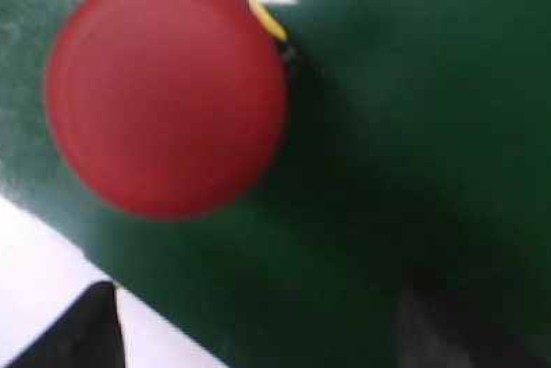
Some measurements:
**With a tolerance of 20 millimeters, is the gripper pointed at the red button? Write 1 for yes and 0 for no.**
0

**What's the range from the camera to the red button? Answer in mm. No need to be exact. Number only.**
102

